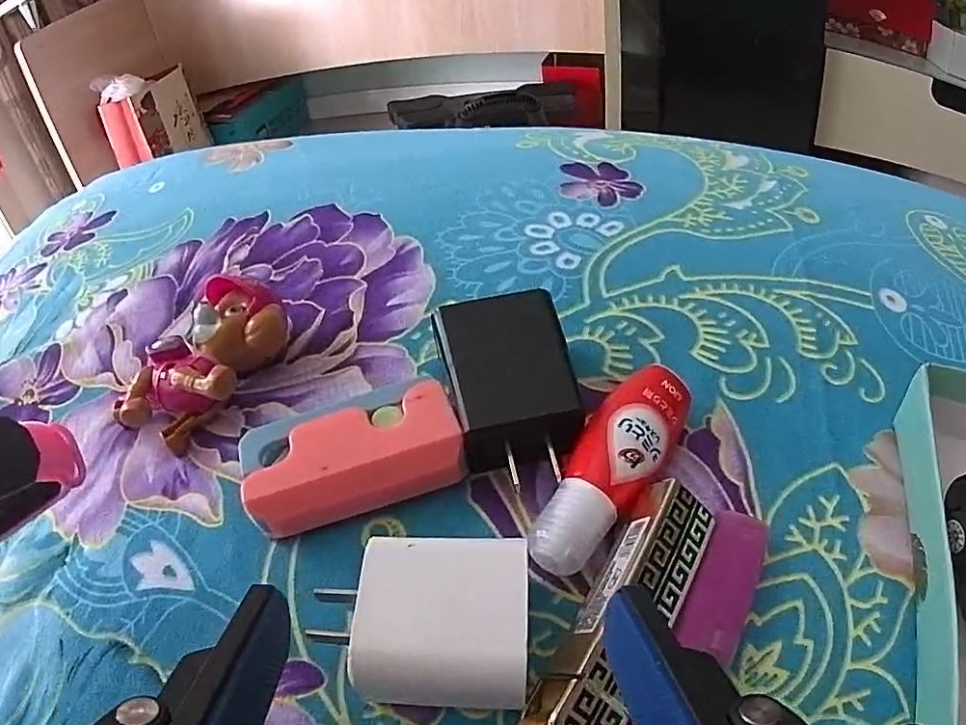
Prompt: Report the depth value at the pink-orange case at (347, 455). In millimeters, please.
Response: 173 mm.

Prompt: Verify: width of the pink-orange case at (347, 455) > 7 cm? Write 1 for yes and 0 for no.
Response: 0

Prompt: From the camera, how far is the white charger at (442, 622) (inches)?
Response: 5.2 in.

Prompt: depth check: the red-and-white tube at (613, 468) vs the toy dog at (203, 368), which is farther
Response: The toy dog.

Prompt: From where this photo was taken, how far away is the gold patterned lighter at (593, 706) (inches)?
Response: 4.8 in.

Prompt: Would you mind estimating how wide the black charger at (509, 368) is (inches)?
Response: 1.5 in.

